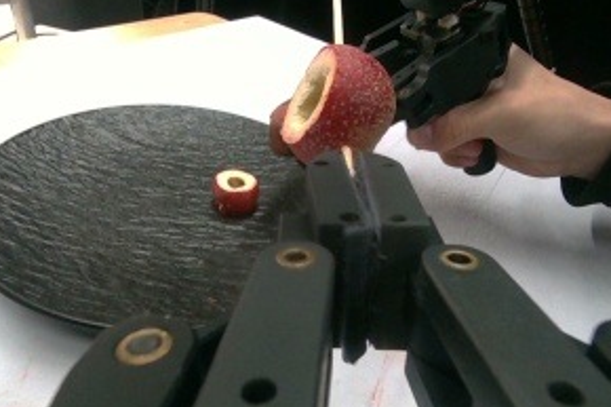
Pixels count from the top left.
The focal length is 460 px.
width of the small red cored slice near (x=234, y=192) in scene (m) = 0.026
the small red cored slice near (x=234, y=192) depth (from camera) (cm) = 26.6
